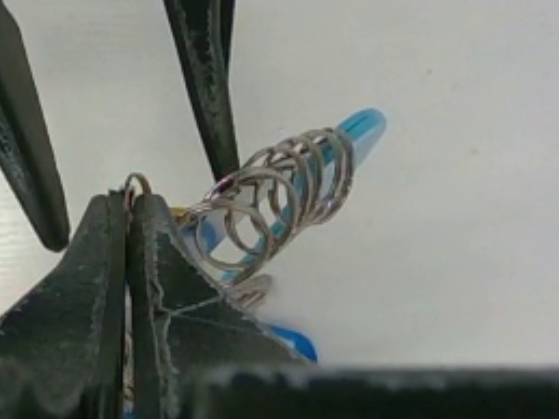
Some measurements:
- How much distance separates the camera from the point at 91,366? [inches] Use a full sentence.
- The point at 91,366 is at a depth of 3.0 in.
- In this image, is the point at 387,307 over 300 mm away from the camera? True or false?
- true
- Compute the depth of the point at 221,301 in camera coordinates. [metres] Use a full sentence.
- In this image, the depth of the point at 221,301 is roughly 0.098 m.
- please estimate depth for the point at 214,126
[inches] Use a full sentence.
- The range from the camera to the point at 214,126 is 6.8 in.
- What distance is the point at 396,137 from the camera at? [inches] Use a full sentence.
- The point at 396,137 has a depth from the camera of 15.8 in.
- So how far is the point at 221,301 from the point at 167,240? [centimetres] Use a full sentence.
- A string stretched from the point at 221,301 to the point at 167,240 would measure 2.3 cm.
